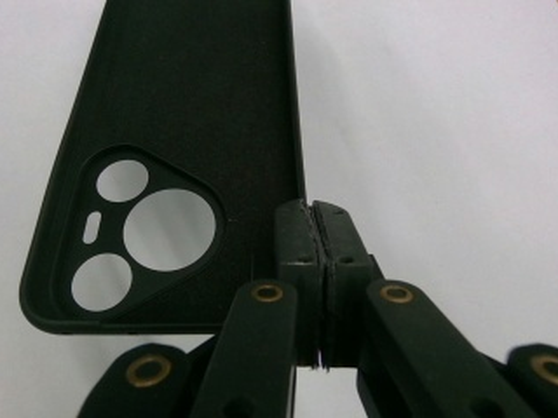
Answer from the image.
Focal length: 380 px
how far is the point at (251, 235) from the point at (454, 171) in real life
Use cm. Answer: Approx. 18.3 centimeters
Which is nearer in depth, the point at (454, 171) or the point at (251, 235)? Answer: The point at (251, 235)
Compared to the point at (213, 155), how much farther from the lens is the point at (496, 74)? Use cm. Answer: Approx. 14.9 centimeters
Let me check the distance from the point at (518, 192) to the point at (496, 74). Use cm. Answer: Approx. 8.5 centimeters
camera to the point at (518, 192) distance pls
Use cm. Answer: Approx. 24.3 centimeters
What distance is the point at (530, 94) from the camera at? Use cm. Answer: Approx. 26.4 centimeters
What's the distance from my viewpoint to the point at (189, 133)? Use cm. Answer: Approx. 11.8 centimeters
